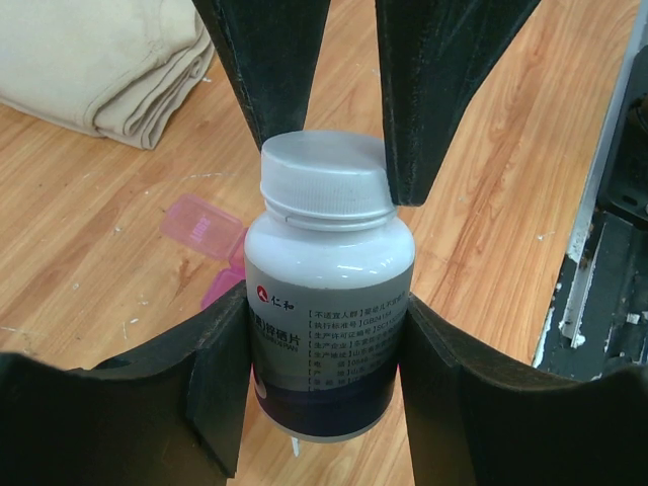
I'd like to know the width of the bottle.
My estimate is 1.8 inches.
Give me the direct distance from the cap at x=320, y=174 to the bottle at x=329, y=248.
That's roughly 0.7 inches.
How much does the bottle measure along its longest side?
My estimate is 3.7 inches.
